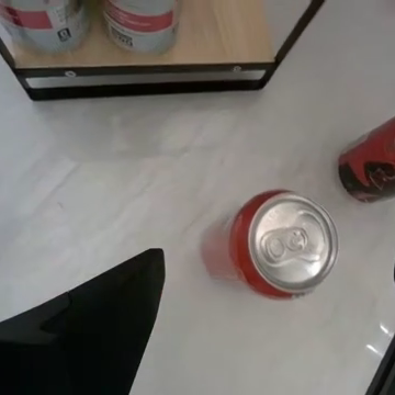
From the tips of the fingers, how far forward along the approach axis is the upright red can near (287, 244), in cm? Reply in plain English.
In the pointing direction, the distance still to close between the jaws and the upright red can near (287, 244) is 7.5 centimeters.

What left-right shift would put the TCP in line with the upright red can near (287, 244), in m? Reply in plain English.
The left-right offset of the upright red can near (287, 244) with respect to the end effector is 0.012 meters right.

